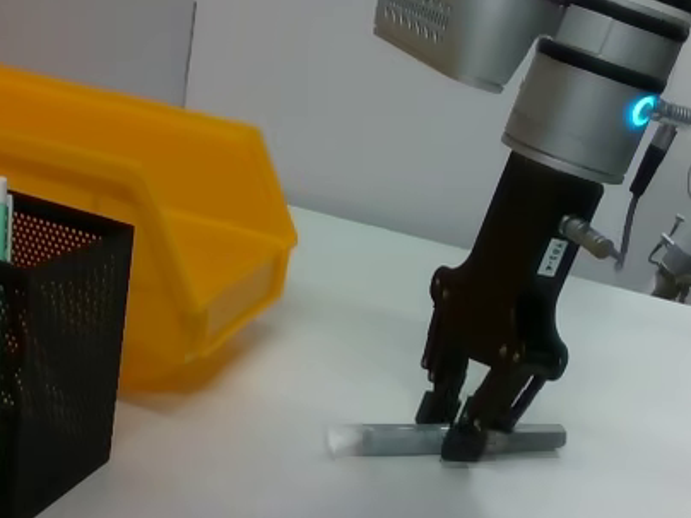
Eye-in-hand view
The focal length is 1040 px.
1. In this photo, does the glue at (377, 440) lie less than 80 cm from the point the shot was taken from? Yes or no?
yes
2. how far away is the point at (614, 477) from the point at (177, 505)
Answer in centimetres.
about 22.5 cm
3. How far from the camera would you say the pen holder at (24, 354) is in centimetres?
about 36.8 cm
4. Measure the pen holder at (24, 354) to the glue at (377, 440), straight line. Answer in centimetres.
about 18.9 cm
